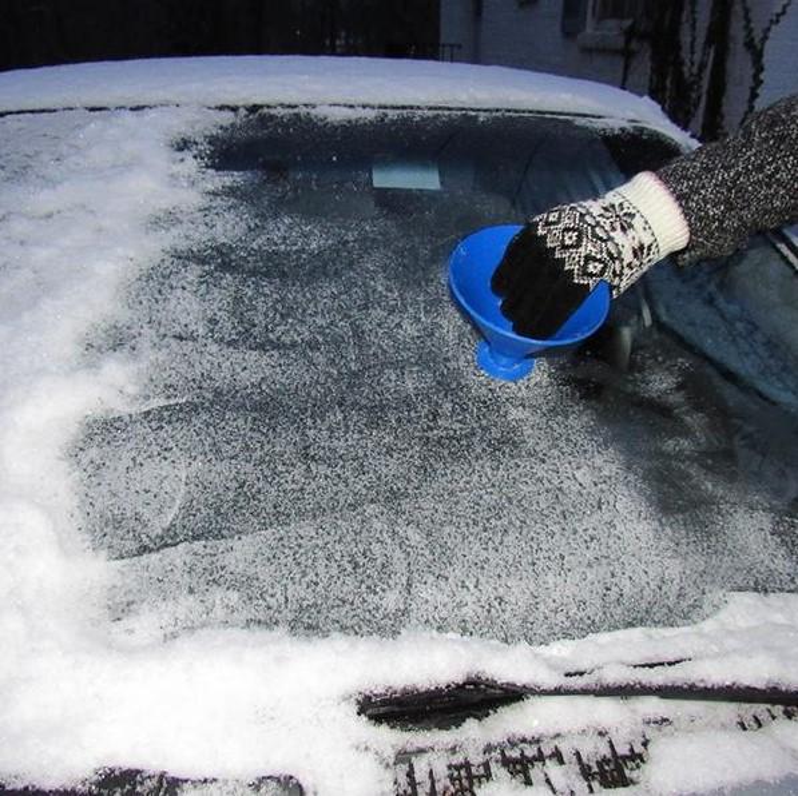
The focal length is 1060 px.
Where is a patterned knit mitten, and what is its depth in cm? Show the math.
Position in the image: (586, 253)
Edge pixels: (501, 303), (674, 199)
Span in pixels = √((674 − 501)² + (303 − 199)²) = 202 px
True span ≈ 18.1 cm
Distance = focal length × true span ÷ span in pixels = 1060 × 18.1 ÷ 202 = 95.0 cm
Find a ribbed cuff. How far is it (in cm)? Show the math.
Position in the image: (658, 211)
Edge pixels: (635, 176), (682, 247)
Span in pixels = √((682 − 635)² + (247 − 176)²) = 85 px
True span ≈ 8.0 cm
Distance = focal length × true span ÷ span in pixels = 1060 × 8.0 ÷ 85 = 99.8 cm
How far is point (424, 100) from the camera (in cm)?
124.2
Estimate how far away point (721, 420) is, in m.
0.97
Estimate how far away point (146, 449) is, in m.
0.88
